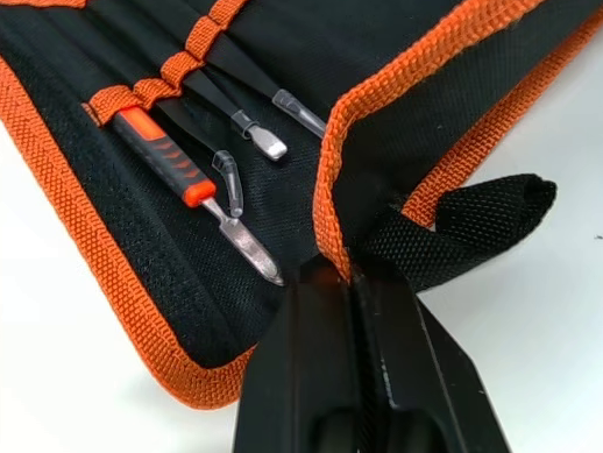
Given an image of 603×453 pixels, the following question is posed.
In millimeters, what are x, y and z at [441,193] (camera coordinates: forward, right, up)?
(120, 37, 9)

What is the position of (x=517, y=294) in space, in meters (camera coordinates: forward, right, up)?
(0.109, 0.051, -0.016)

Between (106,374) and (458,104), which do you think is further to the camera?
(106,374)

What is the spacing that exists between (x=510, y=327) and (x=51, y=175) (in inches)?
4.84

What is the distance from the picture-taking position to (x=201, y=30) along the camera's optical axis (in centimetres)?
15.4

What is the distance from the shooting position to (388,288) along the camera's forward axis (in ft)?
0.249

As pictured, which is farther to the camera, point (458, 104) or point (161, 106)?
point (161, 106)

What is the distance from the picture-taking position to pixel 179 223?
134mm

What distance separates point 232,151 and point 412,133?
0.059 metres

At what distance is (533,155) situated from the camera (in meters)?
0.115

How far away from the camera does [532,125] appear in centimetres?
11.7

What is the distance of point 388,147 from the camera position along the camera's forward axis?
0.115 m

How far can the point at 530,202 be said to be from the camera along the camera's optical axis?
0.110m

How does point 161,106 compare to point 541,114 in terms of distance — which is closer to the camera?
point 541,114

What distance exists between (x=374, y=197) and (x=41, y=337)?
0.409 feet

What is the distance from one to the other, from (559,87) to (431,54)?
0.049m

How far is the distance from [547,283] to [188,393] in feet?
0.291

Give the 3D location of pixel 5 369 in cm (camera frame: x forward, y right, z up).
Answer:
(16.2, -10.5, -5.1)

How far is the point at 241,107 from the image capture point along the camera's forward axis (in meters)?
0.147

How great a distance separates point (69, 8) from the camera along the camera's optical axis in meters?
0.171

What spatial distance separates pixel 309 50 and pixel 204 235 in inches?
2.55
